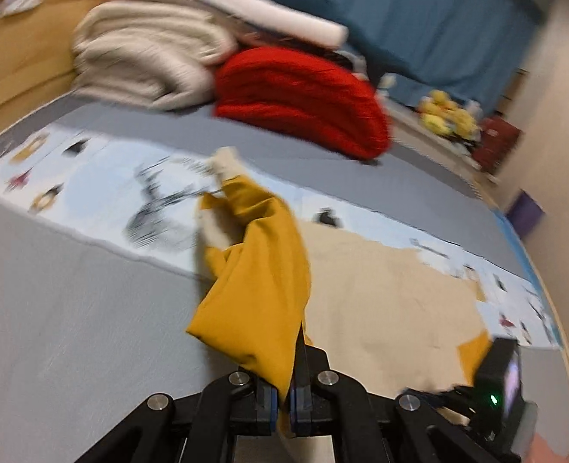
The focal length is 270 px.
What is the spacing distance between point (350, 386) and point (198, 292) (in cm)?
28.7

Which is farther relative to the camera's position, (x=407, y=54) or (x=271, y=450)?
(x=407, y=54)

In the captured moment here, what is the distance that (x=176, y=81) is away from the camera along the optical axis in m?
0.619

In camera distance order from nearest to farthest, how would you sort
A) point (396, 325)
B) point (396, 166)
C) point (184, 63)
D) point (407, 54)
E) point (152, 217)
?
1. point (396, 325)
2. point (152, 217)
3. point (184, 63)
4. point (396, 166)
5. point (407, 54)

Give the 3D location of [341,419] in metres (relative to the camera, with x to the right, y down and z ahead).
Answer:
(0.015, 0.049, 0.056)

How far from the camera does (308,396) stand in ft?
0.224

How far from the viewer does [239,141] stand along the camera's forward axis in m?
0.661

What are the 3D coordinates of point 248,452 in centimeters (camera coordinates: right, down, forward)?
(-3.7, 21.8, 19.2)

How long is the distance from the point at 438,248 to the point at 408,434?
2.206 feet

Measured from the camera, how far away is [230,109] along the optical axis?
719 mm

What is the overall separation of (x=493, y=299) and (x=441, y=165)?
0.954 metres

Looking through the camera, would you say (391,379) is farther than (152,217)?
No

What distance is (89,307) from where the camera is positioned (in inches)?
9.81

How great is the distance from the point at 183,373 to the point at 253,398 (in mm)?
222

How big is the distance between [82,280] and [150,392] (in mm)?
176

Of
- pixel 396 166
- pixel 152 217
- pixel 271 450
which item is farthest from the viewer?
pixel 396 166

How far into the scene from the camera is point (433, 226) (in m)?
0.681

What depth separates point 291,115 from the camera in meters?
0.730

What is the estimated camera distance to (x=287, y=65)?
616 mm

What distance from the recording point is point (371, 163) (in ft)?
2.793

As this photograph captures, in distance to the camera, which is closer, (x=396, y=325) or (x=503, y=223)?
(x=396, y=325)

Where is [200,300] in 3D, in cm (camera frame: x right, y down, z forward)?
(-10.8, 8.7, 31.4)

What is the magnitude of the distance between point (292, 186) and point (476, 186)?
1314 millimetres
